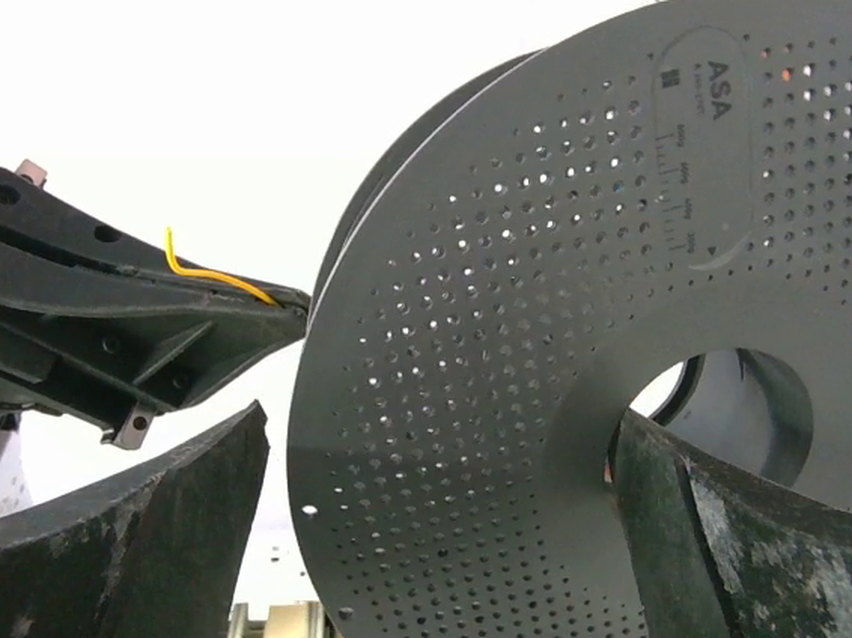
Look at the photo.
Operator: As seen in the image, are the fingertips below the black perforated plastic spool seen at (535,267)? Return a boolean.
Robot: True.
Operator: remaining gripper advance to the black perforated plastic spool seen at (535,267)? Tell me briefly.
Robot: Estimated 0.008 metres.
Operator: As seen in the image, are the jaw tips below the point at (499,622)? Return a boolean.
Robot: False.
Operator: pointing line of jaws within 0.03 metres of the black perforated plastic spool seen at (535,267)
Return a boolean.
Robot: false
